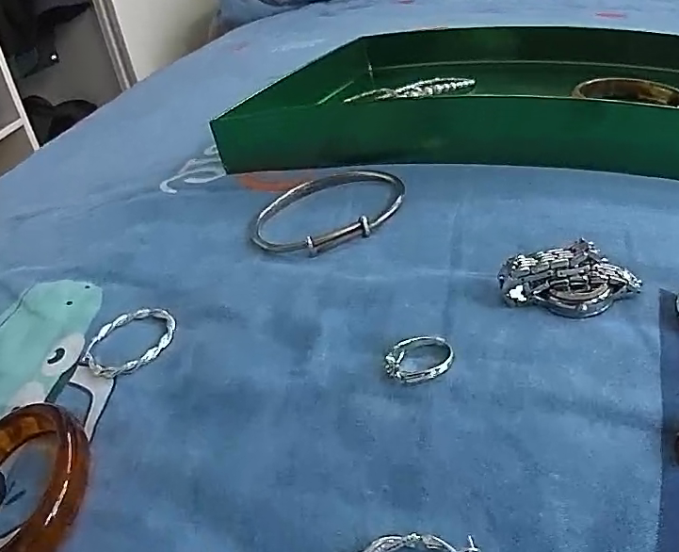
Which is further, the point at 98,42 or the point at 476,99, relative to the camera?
the point at 98,42

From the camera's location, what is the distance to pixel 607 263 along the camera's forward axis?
0.573ft

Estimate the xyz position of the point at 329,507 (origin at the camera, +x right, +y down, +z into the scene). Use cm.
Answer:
(-0.3, 5.7, 13.6)

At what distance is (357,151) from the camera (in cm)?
29.7

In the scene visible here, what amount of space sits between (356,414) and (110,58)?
1640 mm

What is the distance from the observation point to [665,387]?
0.136 m

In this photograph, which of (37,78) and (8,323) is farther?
(37,78)

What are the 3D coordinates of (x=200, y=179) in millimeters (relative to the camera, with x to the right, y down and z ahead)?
(-85, -62, 348)

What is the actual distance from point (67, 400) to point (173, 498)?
0.277 ft

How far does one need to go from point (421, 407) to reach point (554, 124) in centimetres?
15.7

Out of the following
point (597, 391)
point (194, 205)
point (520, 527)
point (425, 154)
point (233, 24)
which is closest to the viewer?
point (520, 527)

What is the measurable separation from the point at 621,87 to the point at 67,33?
162.4 cm

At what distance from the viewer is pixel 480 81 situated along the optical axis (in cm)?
40.4

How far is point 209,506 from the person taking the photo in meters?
0.149

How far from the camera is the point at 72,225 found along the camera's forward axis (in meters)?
0.368

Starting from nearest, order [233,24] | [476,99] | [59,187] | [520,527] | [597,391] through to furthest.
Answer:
1. [520,527]
2. [597,391]
3. [476,99]
4. [59,187]
5. [233,24]

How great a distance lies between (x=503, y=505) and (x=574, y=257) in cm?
8.6

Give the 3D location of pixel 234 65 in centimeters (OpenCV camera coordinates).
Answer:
(-14.5, -29.0, 74.5)

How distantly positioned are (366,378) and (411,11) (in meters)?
0.837

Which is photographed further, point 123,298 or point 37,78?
point 37,78

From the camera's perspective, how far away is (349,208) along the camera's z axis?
0.263 m

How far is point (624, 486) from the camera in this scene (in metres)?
0.116

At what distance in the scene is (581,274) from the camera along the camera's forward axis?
0.558ft
